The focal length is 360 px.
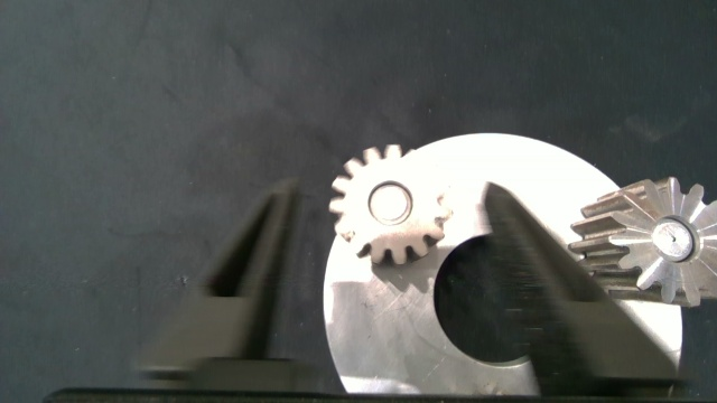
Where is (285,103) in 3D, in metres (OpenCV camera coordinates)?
(-0.036, -0.048, 0.177)

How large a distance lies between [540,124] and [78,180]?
0.22 meters

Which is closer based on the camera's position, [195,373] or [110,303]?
[195,373]

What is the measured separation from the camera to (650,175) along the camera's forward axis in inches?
6.39

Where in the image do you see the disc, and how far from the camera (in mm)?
(381, 329), 145 mm

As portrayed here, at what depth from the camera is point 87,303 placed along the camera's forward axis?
161 millimetres

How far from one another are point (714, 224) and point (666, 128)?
0.07 m

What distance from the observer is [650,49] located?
17.6cm

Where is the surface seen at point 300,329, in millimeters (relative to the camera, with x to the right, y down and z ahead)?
(-24, 55, 154)

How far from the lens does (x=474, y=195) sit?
0.507ft

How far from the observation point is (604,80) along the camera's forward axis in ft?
0.57

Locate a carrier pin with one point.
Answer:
(390, 204)

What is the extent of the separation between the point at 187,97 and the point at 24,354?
135 millimetres

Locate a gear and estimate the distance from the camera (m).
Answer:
(370, 228), 0.112 m

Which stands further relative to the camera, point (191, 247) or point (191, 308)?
point (191, 247)

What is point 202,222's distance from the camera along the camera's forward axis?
166 mm

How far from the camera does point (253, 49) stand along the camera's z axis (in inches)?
7.26

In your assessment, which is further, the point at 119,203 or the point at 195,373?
the point at 119,203

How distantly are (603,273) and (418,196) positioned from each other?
0.09 meters

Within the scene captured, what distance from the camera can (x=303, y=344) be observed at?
6.03 inches
